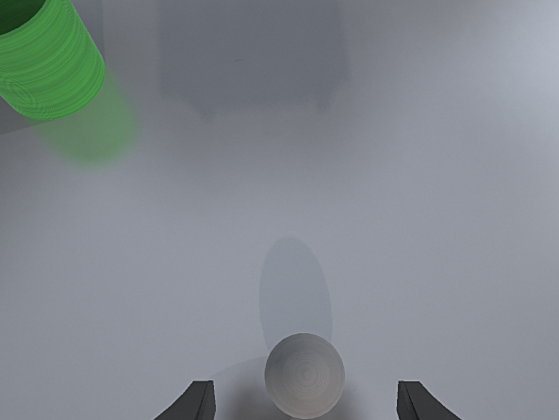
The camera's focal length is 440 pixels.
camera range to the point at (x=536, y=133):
30.9 centimeters.
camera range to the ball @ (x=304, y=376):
21.3 centimeters.
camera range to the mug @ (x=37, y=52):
26.3 centimeters.
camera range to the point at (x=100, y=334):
26.2 centimeters.
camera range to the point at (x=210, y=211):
29.0 centimeters.
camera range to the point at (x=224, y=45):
33.9 centimeters.
